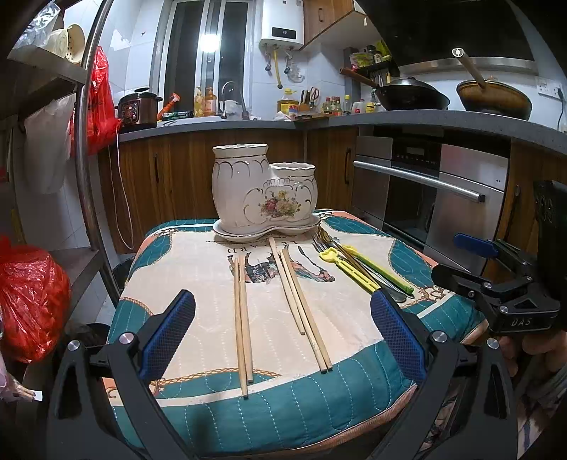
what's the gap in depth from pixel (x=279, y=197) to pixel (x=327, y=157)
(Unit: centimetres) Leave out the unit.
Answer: 65.3
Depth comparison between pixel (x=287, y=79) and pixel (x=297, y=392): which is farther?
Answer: pixel (x=287, y=79)
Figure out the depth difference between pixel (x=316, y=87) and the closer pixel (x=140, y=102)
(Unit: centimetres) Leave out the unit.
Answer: 49.5
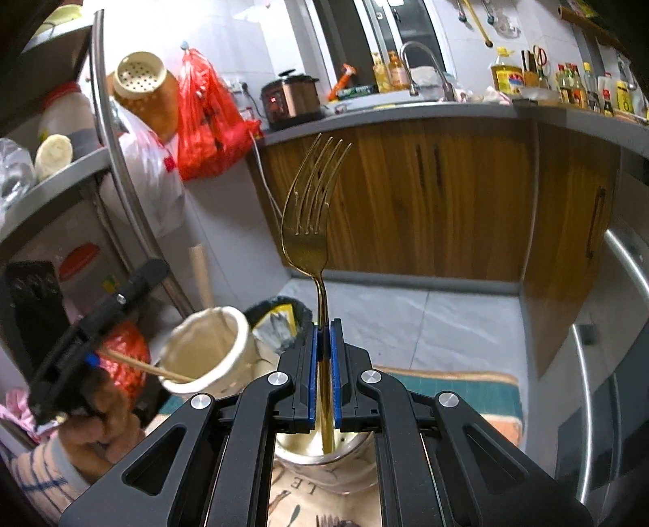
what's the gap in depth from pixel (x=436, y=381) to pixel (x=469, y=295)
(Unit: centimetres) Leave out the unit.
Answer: 73.3
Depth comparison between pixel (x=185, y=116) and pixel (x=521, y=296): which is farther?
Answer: pixel (x=521, y=296)
